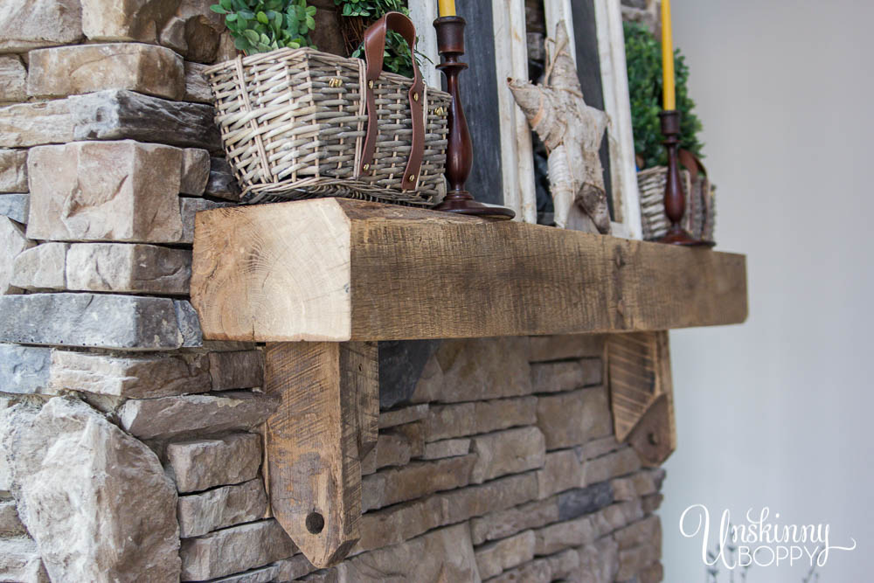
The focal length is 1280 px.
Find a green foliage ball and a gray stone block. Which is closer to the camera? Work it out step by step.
Green foliage ball: at (651, 97), depth ≈ 294.0 cm
Gray stone block: at (195, 412), depth ≈ 195.6 cm
Depths: 195.6 < 294.0
Closer: gray stone block
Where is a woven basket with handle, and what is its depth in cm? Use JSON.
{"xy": [332, 124], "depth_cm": 189.4}
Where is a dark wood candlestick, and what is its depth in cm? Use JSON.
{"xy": [459, 127], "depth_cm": 214.7}
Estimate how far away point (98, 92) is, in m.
1.933
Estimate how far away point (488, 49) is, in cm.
239.0
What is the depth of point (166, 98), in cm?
196.5
